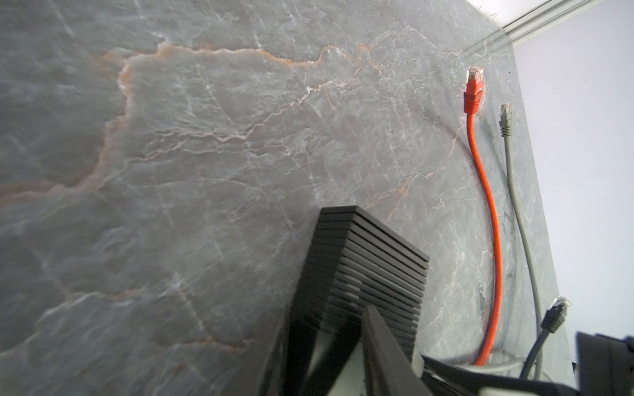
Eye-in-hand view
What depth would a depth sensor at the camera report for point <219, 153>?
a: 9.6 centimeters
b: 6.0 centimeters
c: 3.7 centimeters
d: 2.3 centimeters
a
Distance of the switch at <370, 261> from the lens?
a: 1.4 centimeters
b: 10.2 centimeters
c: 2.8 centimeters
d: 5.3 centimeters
b
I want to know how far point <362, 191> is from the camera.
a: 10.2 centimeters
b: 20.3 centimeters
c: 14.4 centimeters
c
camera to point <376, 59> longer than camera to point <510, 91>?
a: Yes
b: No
b
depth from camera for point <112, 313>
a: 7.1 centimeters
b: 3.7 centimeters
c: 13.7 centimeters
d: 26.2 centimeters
a
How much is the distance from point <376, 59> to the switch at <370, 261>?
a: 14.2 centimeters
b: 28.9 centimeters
a
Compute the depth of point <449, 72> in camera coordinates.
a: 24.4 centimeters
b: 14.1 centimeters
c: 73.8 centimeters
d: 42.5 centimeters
a
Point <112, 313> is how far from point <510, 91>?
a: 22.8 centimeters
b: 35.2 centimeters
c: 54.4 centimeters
c
